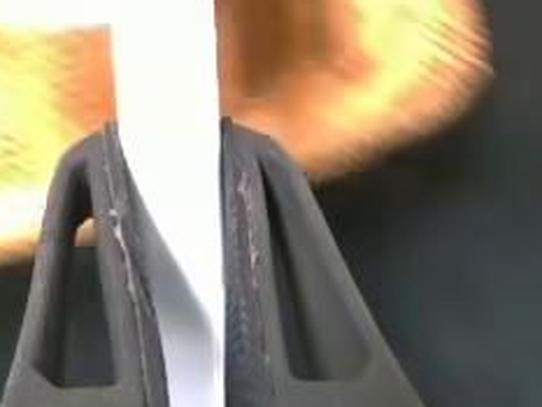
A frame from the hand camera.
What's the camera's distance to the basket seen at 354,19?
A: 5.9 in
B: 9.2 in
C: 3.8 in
B
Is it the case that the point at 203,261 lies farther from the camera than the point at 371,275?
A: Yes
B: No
B
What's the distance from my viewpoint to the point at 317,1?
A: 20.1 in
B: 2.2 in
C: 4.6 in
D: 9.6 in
D
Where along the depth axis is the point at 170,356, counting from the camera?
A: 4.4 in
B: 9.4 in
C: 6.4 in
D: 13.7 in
A
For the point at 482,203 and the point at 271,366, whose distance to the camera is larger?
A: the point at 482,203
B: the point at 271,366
A
